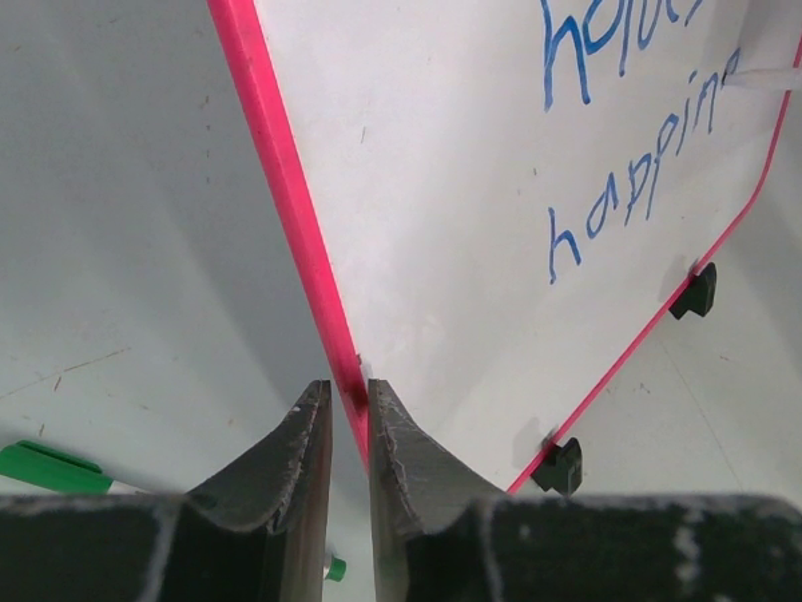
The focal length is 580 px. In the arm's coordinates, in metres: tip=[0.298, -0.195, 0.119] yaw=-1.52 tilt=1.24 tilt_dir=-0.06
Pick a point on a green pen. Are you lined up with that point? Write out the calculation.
Green pen: pixel (48, 468)
Where the gripper would land if it went straight down: (265, 455)
Error right in the picture ≈ -0.092 m
Error up in the picture ≈ -0.009 m
Picture right, in the arm's axes = (cos(yaw), sin(yaw)) = (cos(-1.52), sin(-1.52)) = (0.051, -0.999)
Picture up, in the arm's axes = (-sin(yaw), cos(yaw)) = (0.999, 0.051)
Move = error right × picture right + error up × picture up = -0.092 × (0.051, -0.999) + (-0.009) × (0.999, 0.051) = (-0.014, 0.091) m
New position = tip + move = (0.298, -0.195) + (-0.014, 0.091) = (0.284, -0.104) m
Distance to move = √((-0.014)² + 0.091²) = 0.092 m
Lined up (within 0.02 m)? 0.092 ≥ 0.02, so no
